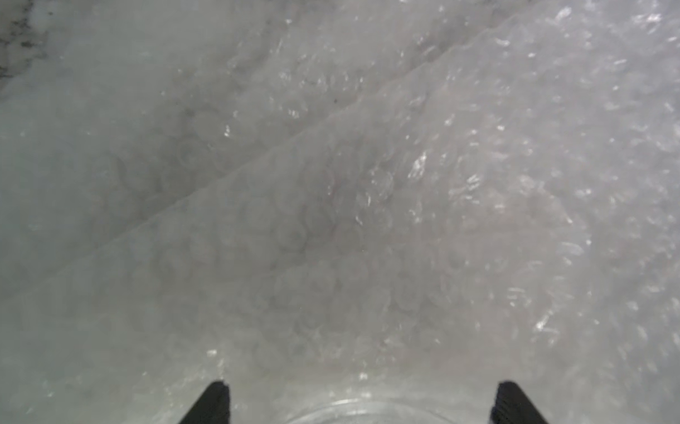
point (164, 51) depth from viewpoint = 0.12 meters.
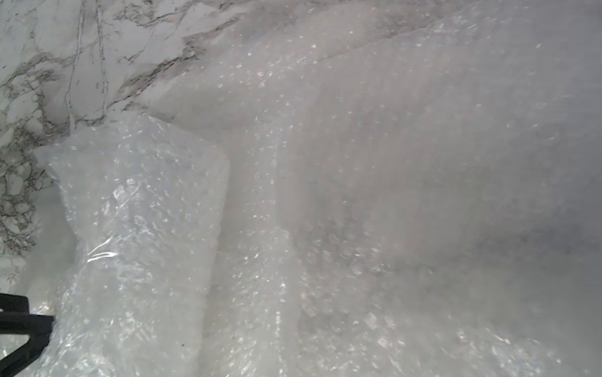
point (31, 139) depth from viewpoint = 0.39 meters.
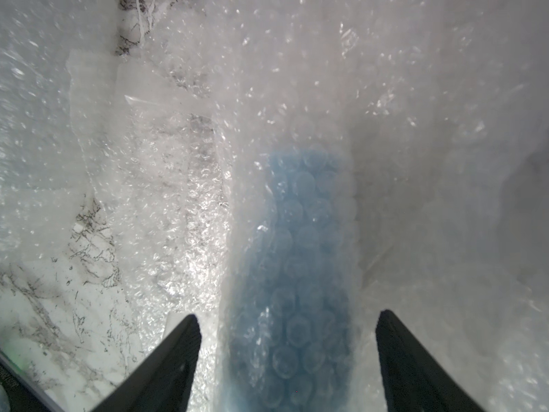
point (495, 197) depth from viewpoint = 0.11 meters.
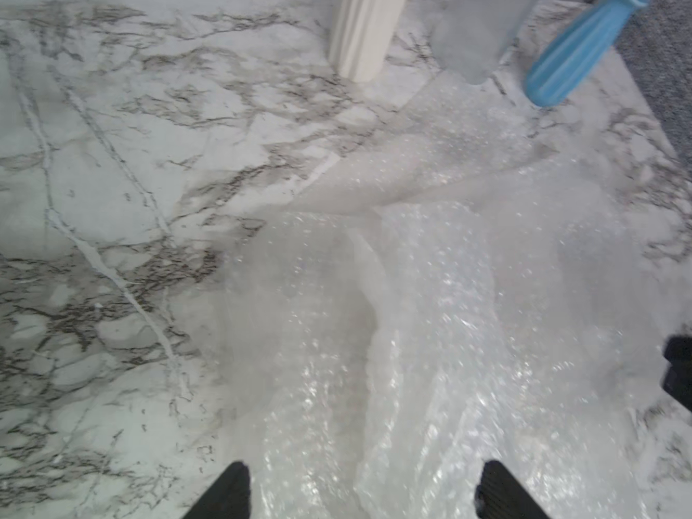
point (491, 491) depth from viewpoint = 0.08 meters.
